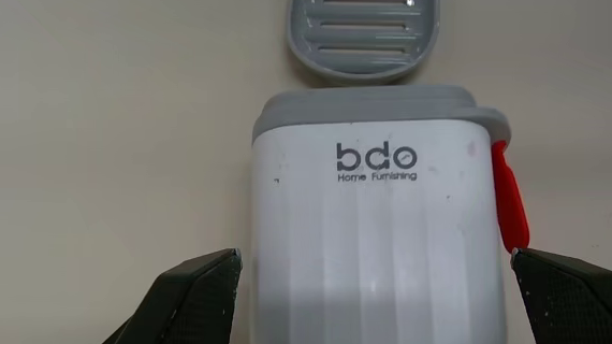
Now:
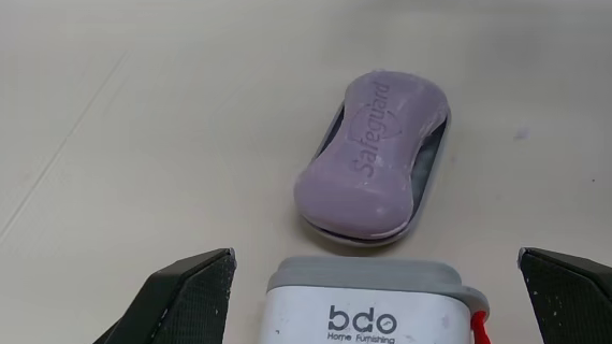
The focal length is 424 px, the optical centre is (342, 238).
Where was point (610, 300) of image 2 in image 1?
on the gripper
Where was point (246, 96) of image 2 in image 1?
out of view
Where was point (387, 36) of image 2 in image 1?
out of view
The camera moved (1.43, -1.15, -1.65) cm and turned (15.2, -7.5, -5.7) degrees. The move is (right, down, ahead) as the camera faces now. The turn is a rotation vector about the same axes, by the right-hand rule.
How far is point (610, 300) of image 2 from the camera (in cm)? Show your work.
In image 1: it moves with the camera, so can't triangulate
Depth ≈ 7.0 cm
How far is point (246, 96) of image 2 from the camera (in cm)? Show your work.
In image 1: out of view, so can't triangulate
Depth ≈ 22.9 cm
